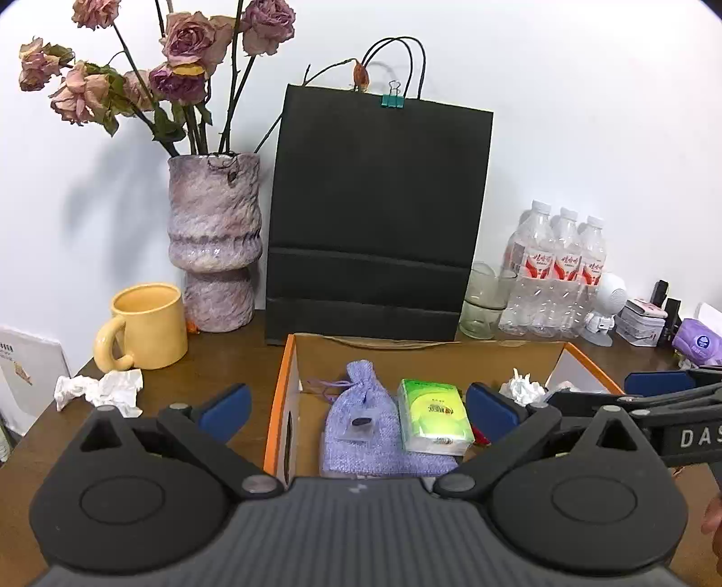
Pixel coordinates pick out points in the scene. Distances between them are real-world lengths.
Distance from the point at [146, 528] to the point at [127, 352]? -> Best guess: 0.369 m.
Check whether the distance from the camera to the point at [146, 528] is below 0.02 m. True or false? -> false
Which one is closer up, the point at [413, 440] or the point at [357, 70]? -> That would be the point at [413, 440].
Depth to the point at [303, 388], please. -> 0.340 m or so.
